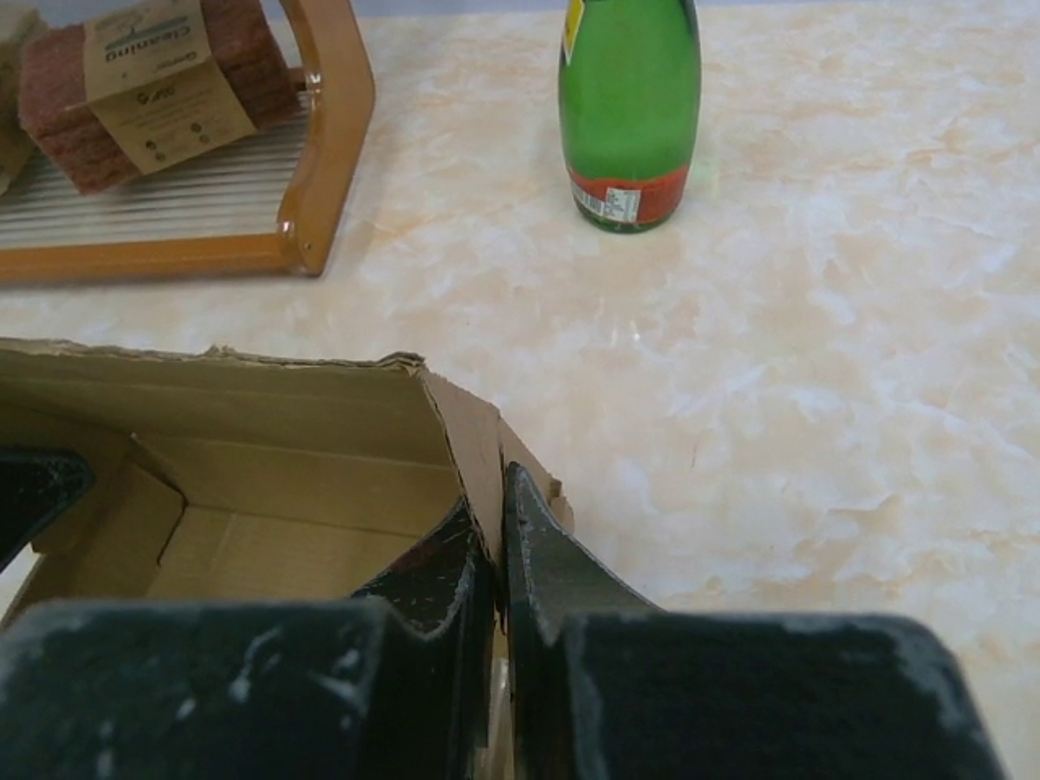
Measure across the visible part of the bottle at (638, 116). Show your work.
True size ≈ 6.6 cm
Opposite edges: (559, 116), (697, 116)
Size in the image = 697 - 559 = 138 px
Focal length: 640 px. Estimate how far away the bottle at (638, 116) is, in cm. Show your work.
Distance from the camera = focal length × true size / size in the image = 640 × 6.6 / 138 = 30.6 cm
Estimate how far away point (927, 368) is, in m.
0.281
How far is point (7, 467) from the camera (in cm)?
19.5
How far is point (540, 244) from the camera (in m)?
0.352
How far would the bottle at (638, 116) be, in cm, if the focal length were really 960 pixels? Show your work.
Distance from the camera = focal length × true size / size in the image = 960 × 6.6 / 138 = 45.9 cm
